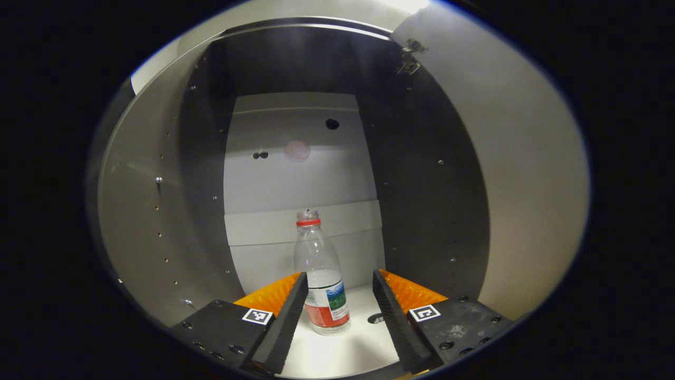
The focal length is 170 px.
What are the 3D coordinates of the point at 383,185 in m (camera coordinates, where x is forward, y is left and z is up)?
(0.379, -0.107, 0.015)

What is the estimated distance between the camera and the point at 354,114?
17.63 inches

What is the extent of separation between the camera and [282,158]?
0.375 metres

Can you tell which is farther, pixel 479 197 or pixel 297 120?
pixel 297 120

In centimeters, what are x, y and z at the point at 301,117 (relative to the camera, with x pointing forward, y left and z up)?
(40.7, 9.4, 22.3)

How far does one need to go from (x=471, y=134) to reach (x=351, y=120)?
35.7cm

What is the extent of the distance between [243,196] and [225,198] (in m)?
0.045

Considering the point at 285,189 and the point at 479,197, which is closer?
the point at 479,197

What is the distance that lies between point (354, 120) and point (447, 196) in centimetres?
35.6

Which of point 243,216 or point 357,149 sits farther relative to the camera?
point 357,149

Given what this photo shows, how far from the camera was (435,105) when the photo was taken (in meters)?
0.186

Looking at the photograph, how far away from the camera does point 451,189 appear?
0.194 meters

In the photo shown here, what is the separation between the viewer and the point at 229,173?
335mm

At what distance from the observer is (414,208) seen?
28.1cm

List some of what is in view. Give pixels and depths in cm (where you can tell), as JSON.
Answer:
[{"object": "cabinet", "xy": [422, 174], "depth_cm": 25.2}, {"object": "bottle", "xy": [322, 282], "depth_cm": 18.1}, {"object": "white shelf", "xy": [348, 351]}]

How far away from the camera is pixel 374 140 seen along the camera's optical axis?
15.57 inches

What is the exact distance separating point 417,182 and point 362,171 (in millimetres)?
173

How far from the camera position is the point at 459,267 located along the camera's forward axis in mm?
170
